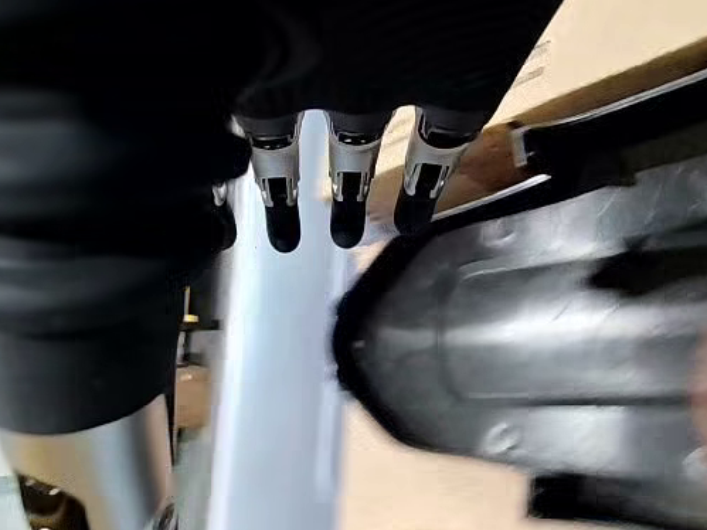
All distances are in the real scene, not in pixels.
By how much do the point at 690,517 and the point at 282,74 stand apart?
0.192 m

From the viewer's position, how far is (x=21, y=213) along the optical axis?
48 mm

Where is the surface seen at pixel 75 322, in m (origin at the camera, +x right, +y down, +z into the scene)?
(-0.036, 0.007, 0.055)

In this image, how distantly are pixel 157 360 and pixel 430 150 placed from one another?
9.4cm

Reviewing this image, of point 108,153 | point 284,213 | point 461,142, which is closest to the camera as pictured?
point 108,153

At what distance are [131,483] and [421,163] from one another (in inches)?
4.36

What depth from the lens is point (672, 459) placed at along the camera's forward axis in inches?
6.35

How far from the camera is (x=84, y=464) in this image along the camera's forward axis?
66 millimetres

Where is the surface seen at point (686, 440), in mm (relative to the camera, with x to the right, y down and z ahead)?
(117, 62, 160)

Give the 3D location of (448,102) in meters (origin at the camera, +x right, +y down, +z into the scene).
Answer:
(0.018, -0.031, 0.091)

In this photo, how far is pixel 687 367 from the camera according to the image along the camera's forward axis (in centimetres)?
16.4

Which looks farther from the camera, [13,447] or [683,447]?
[683,447]

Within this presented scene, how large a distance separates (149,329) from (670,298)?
18.2cm

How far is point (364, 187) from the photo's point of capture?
156mm

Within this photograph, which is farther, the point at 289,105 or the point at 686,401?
the point at 686,401

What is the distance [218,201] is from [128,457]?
56 millimetres

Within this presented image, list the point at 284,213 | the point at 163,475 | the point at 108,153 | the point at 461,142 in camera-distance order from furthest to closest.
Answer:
1. the point at 284,213
2. the point at 461,142
3. the point at 163,475
4. the point at 108,153

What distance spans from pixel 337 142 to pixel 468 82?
2.38 inches

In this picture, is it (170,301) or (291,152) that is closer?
(170,301)

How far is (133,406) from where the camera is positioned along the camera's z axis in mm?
67

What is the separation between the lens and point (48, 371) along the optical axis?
58 mm

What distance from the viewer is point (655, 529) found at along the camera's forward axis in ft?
0.526

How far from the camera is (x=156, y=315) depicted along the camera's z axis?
63mm
